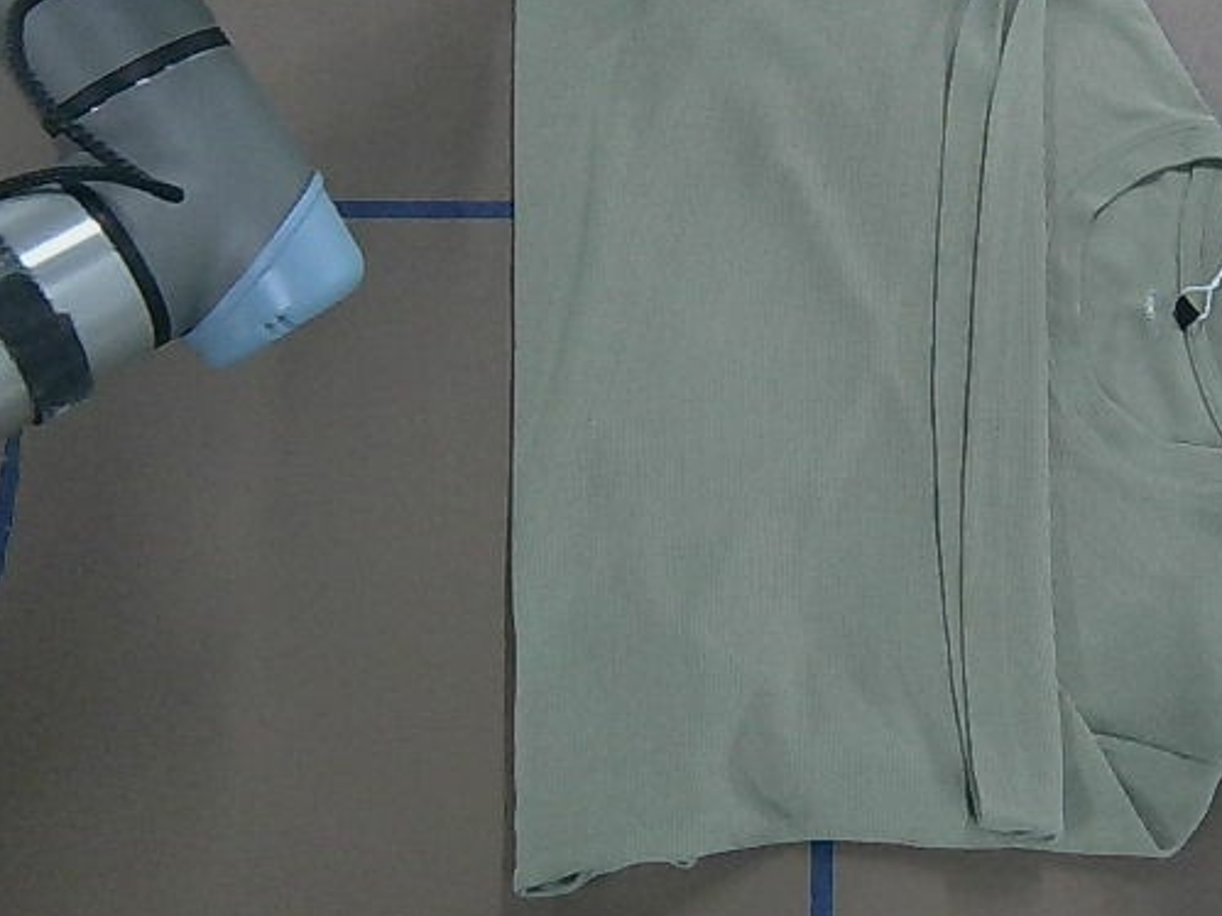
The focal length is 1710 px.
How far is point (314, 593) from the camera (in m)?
0.82
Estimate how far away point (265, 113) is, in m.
0.66
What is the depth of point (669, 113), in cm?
89.6
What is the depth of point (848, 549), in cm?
82.5
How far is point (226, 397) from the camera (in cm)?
85.7
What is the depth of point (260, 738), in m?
0.80
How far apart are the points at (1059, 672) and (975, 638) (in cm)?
4.2
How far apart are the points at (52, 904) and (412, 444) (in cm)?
26.2
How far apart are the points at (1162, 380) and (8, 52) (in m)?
0.53
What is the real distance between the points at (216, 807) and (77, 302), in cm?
29.2
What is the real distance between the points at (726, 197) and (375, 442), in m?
0.22
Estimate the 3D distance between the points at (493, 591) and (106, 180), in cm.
28.5
